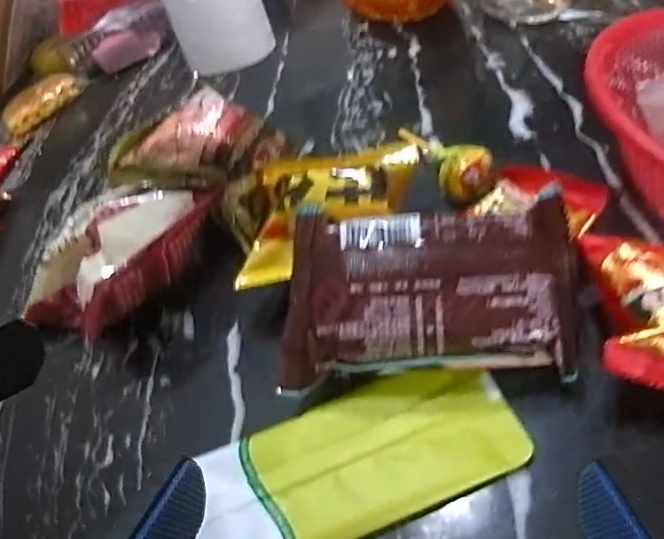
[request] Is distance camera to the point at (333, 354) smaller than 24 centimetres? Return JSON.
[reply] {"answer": true}
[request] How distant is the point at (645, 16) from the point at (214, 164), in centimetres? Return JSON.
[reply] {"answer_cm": 22.6}
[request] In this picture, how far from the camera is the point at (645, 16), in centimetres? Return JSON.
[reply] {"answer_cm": 22.2}
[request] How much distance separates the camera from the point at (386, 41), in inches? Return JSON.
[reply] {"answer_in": 15.2}
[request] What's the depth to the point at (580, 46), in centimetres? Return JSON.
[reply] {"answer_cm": 32.6}
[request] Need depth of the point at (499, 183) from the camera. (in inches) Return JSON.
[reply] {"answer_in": 8.4}
